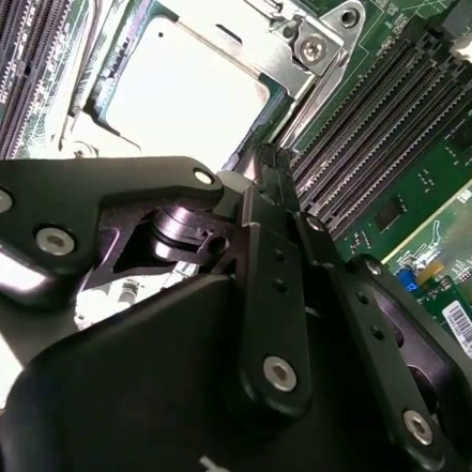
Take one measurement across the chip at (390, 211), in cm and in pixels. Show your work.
Physical span ~ 1.1 cm
Edges: (376, 224), (401, 203)
Apparent span = sqrt((401 - 376)**2 + (224 - 203)**2) = 33 px
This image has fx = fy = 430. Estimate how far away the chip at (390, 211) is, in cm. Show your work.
Depth = focal length * physical span / apparent span = 430 * 1.1 / 33 = 14.3 cm
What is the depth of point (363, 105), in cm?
13.8
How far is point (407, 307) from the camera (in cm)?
11.8
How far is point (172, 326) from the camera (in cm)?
7.5
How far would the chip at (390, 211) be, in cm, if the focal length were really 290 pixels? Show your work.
Depth = focal length * physical span / apparent span = 290 * 1.1 / 33 = 9.7 cm
